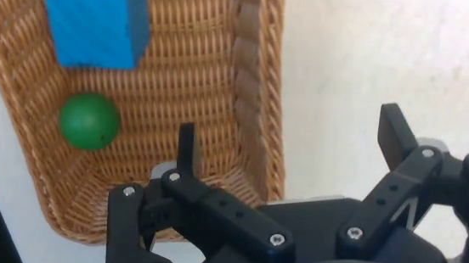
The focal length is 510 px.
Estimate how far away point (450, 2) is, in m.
0.359
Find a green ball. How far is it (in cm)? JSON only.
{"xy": [89, 116], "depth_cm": 37.6}
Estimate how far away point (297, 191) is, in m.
0.471
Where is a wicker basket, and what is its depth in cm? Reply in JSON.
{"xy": [208, 72], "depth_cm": 38.6}
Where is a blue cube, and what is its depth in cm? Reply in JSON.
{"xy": [100, 24], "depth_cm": 31.3}
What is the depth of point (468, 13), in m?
0.363
